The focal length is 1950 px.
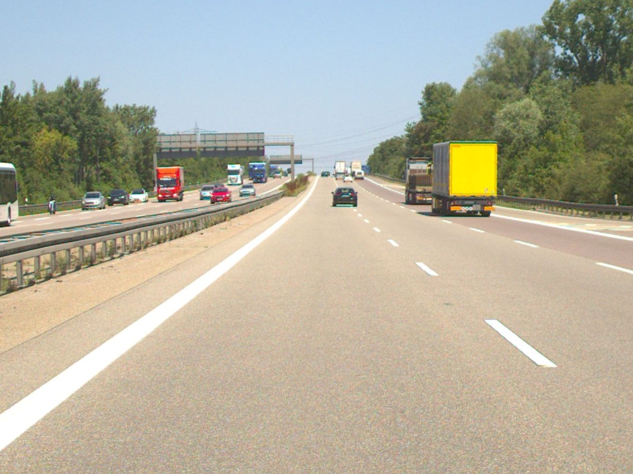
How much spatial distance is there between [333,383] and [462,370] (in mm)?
1717

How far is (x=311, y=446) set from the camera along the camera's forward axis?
11.6 metres

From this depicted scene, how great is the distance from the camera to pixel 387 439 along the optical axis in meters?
12.0

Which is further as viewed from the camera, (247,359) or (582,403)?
(247,359)

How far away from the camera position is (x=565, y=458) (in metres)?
11.1

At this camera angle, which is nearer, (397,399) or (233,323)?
(397,399)

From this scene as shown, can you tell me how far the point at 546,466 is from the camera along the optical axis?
35.4 ft

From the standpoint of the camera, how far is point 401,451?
37.5ft

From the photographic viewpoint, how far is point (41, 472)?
10548 millimetres

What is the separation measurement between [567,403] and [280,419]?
2311mm

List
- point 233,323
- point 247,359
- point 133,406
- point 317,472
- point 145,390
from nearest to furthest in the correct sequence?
point 317,472, point 133,406, point 145,390, point 247,359, point 233,323

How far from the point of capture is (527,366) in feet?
55.6

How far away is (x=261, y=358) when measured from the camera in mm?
17622

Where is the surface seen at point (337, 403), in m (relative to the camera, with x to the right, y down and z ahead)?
(0.15, 1.18, 13.88)

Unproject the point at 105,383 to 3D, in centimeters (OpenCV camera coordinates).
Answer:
(-165, 114, 1532)

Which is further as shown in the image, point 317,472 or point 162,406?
point 162,406

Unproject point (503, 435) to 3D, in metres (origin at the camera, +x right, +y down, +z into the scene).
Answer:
(1.17, 1.23, 12.19)

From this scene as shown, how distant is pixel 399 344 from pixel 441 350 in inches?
35.9

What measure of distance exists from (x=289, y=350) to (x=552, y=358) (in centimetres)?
248

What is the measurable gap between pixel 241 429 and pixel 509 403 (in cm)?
242

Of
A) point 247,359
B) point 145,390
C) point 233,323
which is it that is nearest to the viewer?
point 145,390

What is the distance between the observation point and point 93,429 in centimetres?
1237

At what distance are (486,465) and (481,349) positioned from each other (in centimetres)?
783
